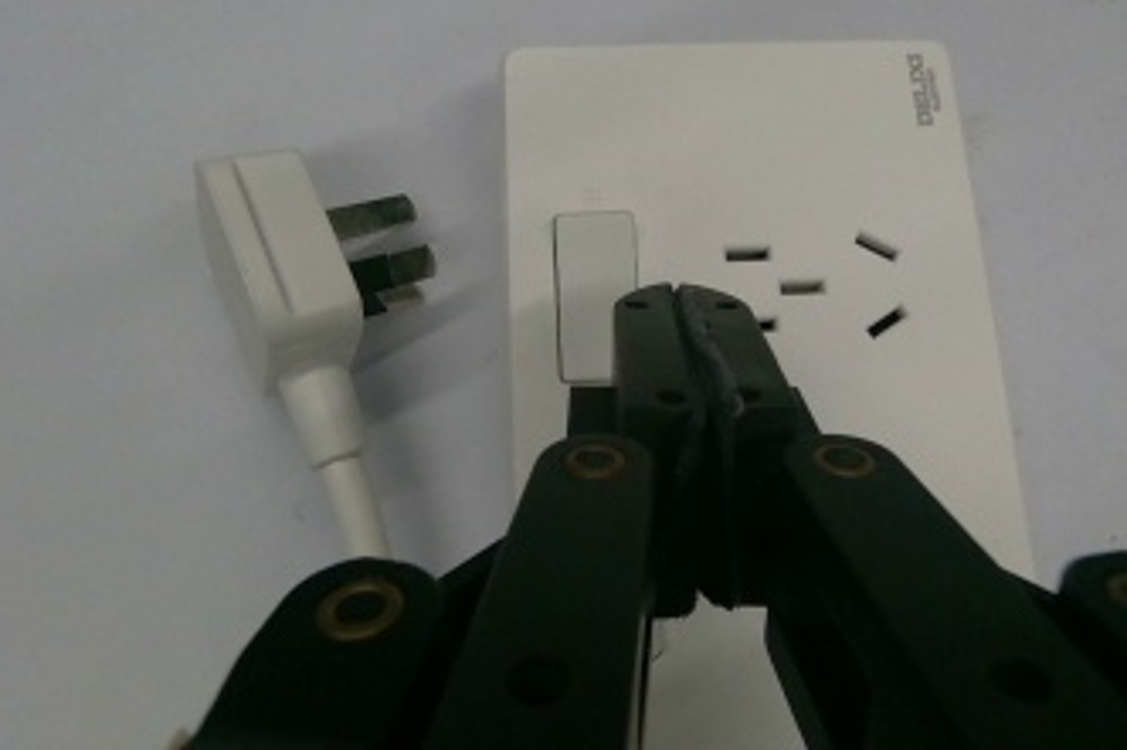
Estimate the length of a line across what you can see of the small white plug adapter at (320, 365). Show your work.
Real span ~ 6.5 cm
Edges: (242, 158), (382, 529)
Apparent span = sqrt((382 - 242)**2 + (529 - 158)**2) = 397 px
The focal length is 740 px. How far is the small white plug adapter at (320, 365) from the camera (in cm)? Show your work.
Depth = focal length * real span / apparent span = 740 * 6.5 / 397 = 12.1 cm
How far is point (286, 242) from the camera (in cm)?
11.6
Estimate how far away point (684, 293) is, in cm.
10.1
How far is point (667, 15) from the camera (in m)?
0.166
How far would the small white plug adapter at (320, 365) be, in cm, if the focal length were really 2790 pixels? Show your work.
Depth = focal length * real span / apparent span = 2790 * 6.5 / 397 = 45.7 cm
